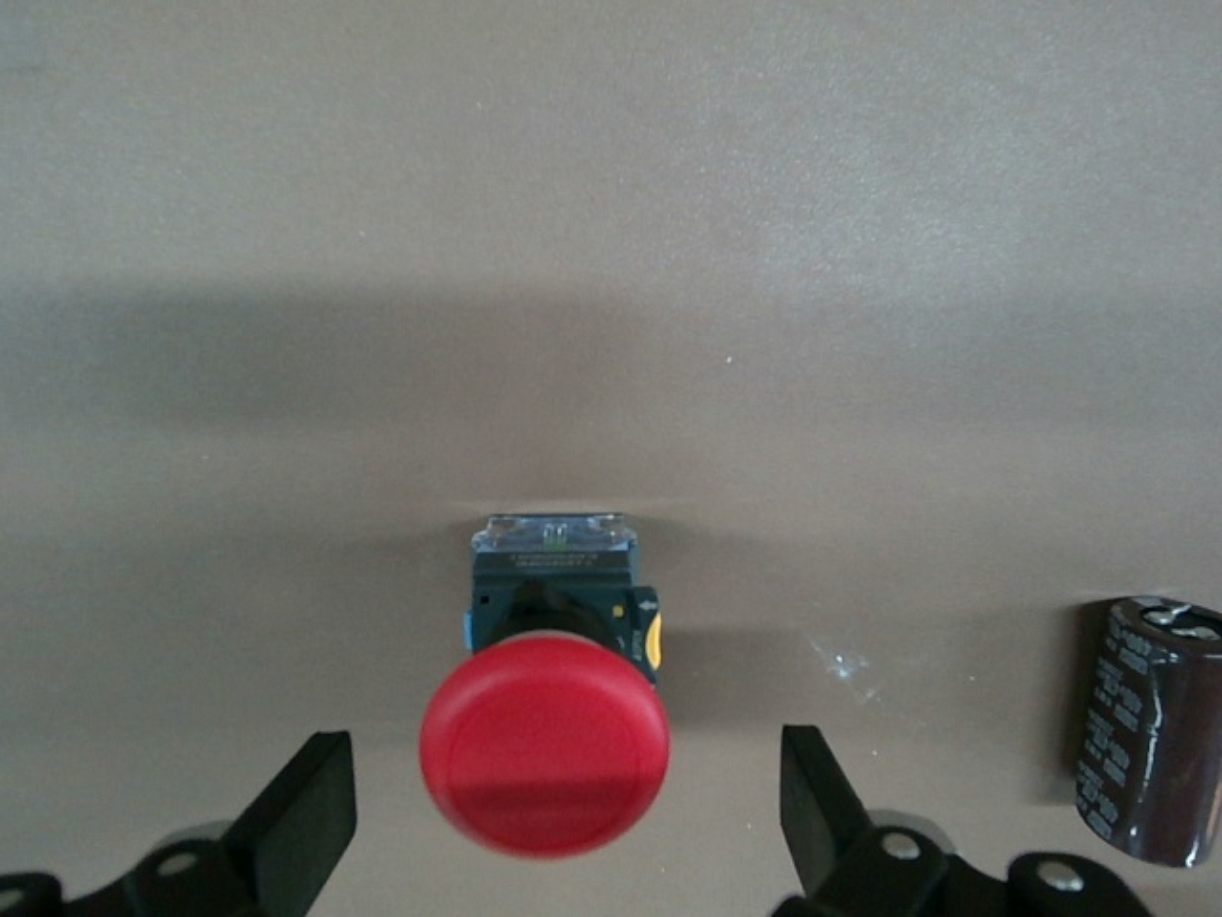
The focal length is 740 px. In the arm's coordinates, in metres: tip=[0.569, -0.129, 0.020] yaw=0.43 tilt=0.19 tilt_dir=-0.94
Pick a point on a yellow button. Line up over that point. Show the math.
Yellow button: at (655, 629)
Going straight down, the gripper lands at: (572, 673)
Offset right in the image ≈ 0.019 m
Offset up in the image ≈ 0.031 m
Image right, in the arm's axes = (cos(yaw), sin(yaw)) = (cos(0.43), sin(0.43)) = (0.909, 0.417)
Image up, in the arm's axes = (-sin(yaw), cos(yaw)) = (-0.417, 0.909)
Move = offset right × image right + offset up × image up = 0.019 × (0.909, 0.417) + 0.031 × (-0.417, 0.909) = (0.004, 0.036) m
Target = tip + move = (0.569, -0.129) + (0.004, 0.036) = (0.573, -0.093) m
Distance to move = √(0.004² + 0.036²) = 0.036 m
Already lined up (within 0.02 m)? 0.036 ≥ 0.02, so no
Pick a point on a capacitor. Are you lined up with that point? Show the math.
Capacitor: at (1152, 736)
Going straight down, the gripper lands at: (572, 673)
Offset right in the image ≈ 0.141 m
Offset up in the image ≈ -0.011 m
Image right, in the arm's axes = (cos(yaw), sin(yaw)) = (cos(0.43), sin(0.43)) = (0.909, 0.417)
Image up, in the arm's axes = (-sin(yaw), cos(yaw)) = (-0.417, 0.909)
Move = offset right × image right + offset up × image up = 0.141 × (0.909, 0.417) + (-0.011) × (-0.417, 0.909) = (0.133, 0.049) m
Target = tip + move = (0.569, -0.129) + (0.133, 0.049) = (0.702, -0.080) m
Distance to move = √(0.133² + 0.049²) = 0.142 m
Lined up (within 0.02 m)? 0.142 ≥ 0.02, so no
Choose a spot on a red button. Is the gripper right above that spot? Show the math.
Red button: at (545, 736)
Going straight down, the gripper lands at: (572, 673)
Offset right in the image ≈ -0.002 m
Offset up in the image ≈ 0.035 m (measured parallel to the ground, though from here the point appears below the landing spot)
Image right, in the arm's axes = (cos(yaw), sin(yaw)) = (cos(0.43), sin(0.43)) = (0.909, 0.417)
Image up, in the arm's axes = (-sin(yaw), cos(yaw)) = (-0.417, 0.909)
Move = offset right × image right + offset up × image up = -0.002 × (0.909, 0.417) + 0.035 × (-0.417, 0.909) = (-0.016, 0.031) m
Target = tip + move = (0.569, -0.129) + (-0.016, 0.031) = (0.553, -0.098) m
Distance to move = √((-0.016)² + 0.031²) = 0.035 m
Lined up (within 0.02 m)? 0.035 ≥ 0.02, so no
